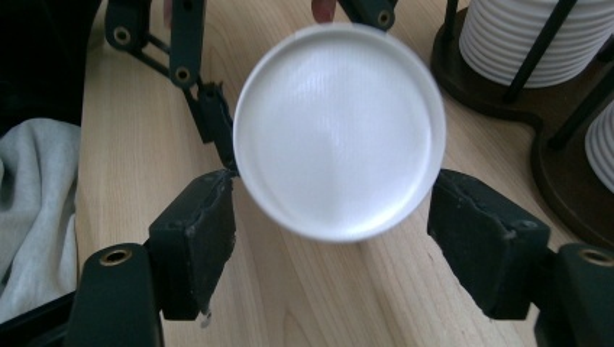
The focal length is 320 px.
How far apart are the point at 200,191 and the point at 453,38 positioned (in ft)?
0.71

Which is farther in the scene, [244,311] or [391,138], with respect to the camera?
[244,311]

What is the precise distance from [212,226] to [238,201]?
13.0 centimetres

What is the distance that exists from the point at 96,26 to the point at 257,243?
0.32m

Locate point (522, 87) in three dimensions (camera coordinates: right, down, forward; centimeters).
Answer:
(12.2, -4.9, 17.7)

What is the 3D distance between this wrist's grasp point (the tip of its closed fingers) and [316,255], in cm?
7.6

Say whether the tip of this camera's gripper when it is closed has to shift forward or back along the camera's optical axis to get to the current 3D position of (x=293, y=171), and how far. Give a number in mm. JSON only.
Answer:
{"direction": "back", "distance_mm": 32}

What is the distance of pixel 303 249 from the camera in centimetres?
18.0

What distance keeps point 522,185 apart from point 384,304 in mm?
101

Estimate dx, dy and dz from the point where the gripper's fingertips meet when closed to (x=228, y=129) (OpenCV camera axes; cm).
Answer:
(-4.1, -2.5, 1.8)

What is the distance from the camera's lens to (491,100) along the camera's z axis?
191mm

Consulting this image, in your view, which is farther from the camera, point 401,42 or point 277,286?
point 401,42

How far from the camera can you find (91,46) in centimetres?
32.4

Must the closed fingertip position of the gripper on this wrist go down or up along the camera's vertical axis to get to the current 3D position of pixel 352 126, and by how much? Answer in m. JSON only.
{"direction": "up", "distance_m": 0.018}

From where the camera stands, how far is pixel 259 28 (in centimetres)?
28.6

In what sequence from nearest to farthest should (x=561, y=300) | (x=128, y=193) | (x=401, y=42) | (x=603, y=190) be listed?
1. (x=561, y=300)
2. (x=603, y=190)
3. (x=128, y=193)
4. (x=401, y=42)

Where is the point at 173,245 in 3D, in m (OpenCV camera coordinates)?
(-0.027, 0.015, 0.064)

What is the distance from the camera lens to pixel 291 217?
81 mm

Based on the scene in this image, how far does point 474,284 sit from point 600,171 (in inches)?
5.32

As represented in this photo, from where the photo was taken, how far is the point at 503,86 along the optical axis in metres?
0.19

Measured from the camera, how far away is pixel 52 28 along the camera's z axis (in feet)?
0.89

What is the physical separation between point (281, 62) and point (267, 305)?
0.443 ft

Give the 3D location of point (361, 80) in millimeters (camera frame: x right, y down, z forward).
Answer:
(14, -23, 78)

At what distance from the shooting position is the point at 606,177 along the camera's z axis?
153 mm

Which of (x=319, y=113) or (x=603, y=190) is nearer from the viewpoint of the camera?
(x=319, y=113)

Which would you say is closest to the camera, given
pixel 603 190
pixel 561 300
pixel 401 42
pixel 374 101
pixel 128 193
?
pixel 561 300

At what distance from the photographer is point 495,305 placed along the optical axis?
0.07m
